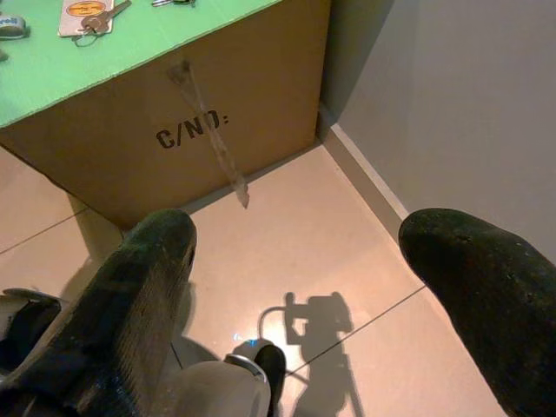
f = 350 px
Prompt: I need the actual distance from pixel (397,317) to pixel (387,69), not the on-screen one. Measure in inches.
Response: approximately 18.4 inches

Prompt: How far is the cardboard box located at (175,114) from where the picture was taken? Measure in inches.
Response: approximately 19.5 inches

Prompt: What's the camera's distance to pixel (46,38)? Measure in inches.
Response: approximately 13.7 inches

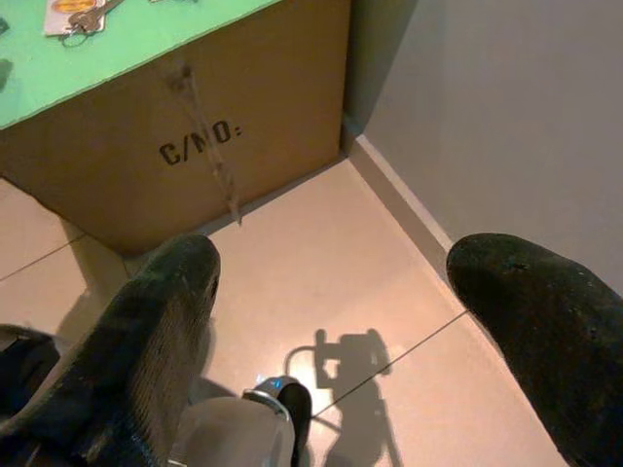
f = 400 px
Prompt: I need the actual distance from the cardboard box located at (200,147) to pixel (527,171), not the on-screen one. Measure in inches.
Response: approximately 16.8 inches

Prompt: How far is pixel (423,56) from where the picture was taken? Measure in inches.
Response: approximately 20.2 inches

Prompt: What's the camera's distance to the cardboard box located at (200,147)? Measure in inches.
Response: approximately 22.3 inches

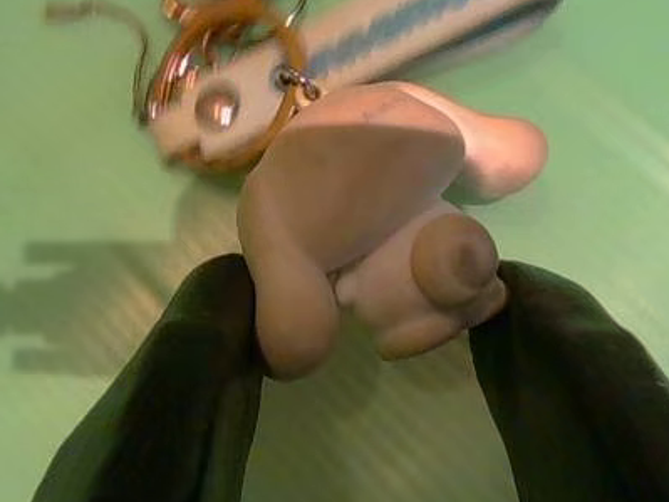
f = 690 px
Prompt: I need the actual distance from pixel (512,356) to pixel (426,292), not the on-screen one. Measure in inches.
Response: approximately 0.5 inches

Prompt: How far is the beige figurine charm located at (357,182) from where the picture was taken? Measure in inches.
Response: approximately 3.5 inches

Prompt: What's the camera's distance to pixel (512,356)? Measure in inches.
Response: approximately 3.4 inches

